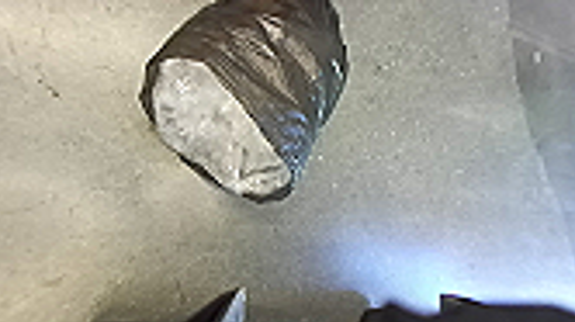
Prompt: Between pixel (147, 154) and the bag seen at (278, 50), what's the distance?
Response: 308 mm or so.

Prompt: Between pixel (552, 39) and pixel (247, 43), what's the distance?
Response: 1474 mm or so.

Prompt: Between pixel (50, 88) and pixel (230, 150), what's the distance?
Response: 300 mm or so.

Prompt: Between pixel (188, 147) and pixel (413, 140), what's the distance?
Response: 635 mm or so.

